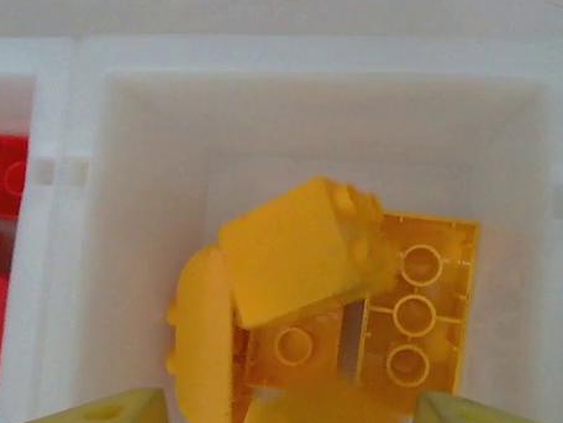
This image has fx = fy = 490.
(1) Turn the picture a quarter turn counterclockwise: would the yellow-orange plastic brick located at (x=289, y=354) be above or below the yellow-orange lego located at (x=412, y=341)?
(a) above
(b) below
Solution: (b)
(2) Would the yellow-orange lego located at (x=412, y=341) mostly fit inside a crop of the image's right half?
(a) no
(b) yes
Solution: (b)
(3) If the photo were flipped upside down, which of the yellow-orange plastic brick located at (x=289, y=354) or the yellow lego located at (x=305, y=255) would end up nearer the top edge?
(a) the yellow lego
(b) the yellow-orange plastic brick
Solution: (b)
